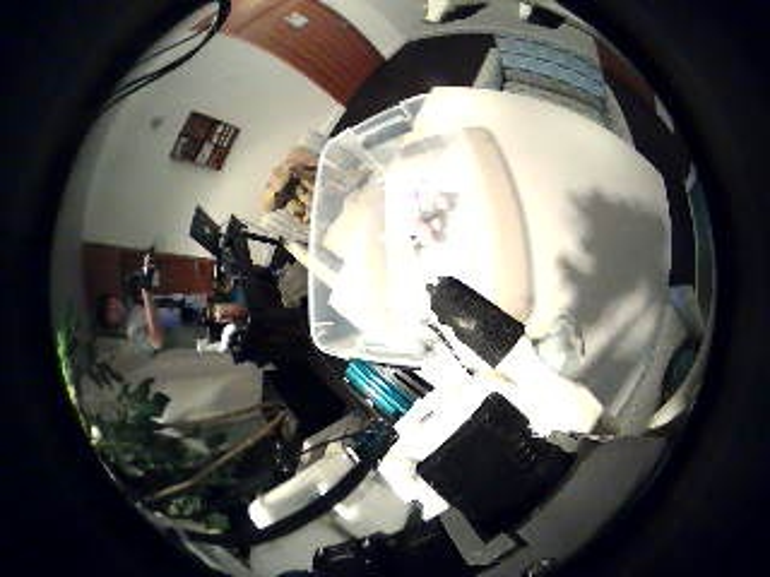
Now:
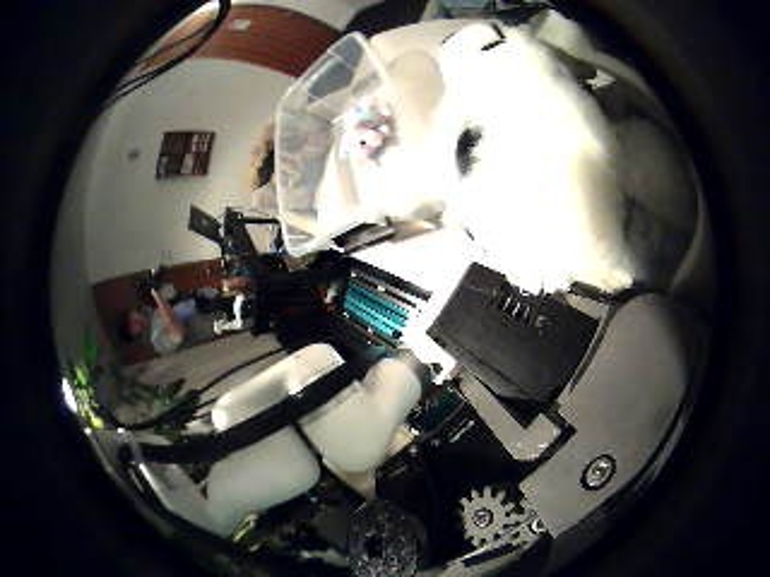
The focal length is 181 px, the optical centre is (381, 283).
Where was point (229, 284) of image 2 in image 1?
[222, 311]
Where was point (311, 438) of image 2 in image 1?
[344, 523]
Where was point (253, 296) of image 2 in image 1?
[245, 328]
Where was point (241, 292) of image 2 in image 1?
[233, 321]
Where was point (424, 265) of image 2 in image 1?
[443, 371]
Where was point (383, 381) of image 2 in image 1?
[398, 477]
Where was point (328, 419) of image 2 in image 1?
[358, 510]
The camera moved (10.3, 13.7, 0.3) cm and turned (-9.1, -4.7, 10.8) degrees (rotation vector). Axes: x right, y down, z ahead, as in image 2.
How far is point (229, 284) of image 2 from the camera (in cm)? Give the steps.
In image 1: (222, 311)
Lens distortion: too large to triangulate
Depth ≈ 70.0 cm
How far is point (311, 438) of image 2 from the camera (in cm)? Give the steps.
In image 1: (344, 523)
Lens distortion: too large to triangulate
Depth ≈ 15.9 cm
